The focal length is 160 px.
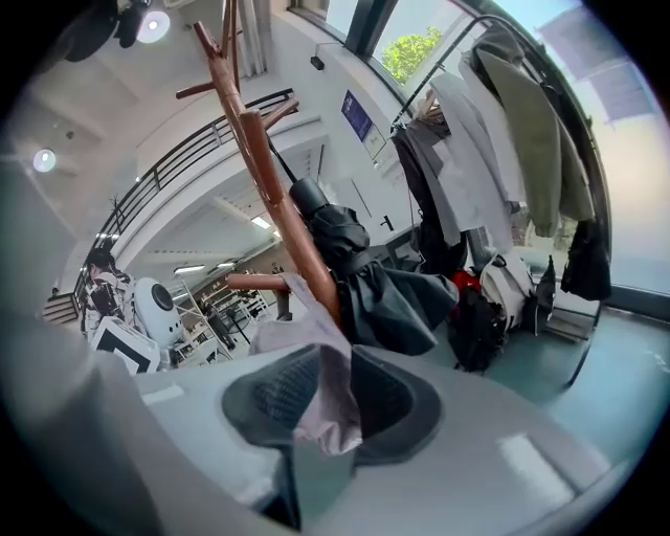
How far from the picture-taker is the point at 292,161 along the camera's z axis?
97.86 inches

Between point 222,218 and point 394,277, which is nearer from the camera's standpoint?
point 394,277

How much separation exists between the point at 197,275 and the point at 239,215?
8.739 feet

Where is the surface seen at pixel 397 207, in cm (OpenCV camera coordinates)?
(59.1, -59.5, 141.9)

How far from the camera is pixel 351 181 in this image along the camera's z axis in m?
1.985

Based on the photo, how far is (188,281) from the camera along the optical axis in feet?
12.056

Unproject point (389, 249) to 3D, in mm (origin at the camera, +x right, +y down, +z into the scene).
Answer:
(437, -159, 1241)

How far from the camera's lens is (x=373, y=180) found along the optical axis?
5.015ft

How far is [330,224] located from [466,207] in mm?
839

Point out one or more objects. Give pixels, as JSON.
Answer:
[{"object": "cap", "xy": [336, 392]}]

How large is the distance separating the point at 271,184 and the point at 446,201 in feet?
2.707

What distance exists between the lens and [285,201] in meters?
0.163

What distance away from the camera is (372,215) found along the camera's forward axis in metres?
1.984

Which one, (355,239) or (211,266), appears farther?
(211,266)

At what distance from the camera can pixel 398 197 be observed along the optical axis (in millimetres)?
1320

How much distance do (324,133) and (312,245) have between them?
7.856 feet

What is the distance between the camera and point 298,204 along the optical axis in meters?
0.182

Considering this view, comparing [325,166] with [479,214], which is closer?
[479,214]
